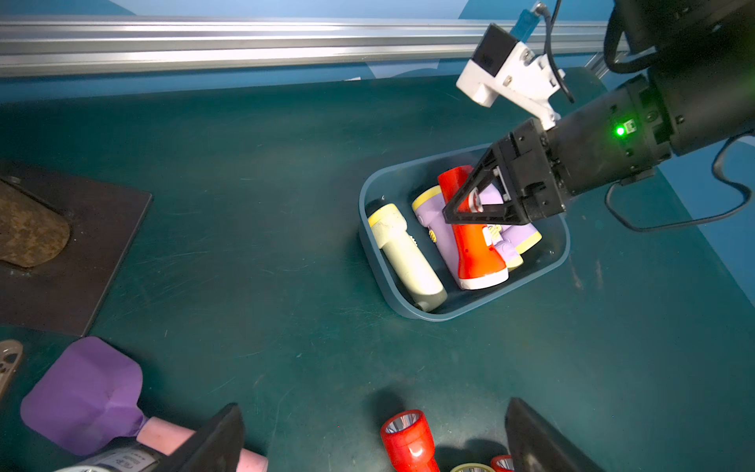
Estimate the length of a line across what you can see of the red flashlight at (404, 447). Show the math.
True span ≈ 4.2 cm
Endpoints: (387, 453), (432, 438)
Apparent span = √((432 − 387)² + (453 − 438)²) = 47 px
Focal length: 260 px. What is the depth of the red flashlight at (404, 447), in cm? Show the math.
Depth = focal length × true span / apparent span = 260 × 4.2 / 47 = 23.2 cm
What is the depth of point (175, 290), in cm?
26.2
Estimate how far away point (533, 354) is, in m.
0.329
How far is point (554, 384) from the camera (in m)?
0.323
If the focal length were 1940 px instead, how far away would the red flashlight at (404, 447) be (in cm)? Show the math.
Depth = focal length × true span / apparent span = 1940 × 4.2 / 47 = 173.4 cm
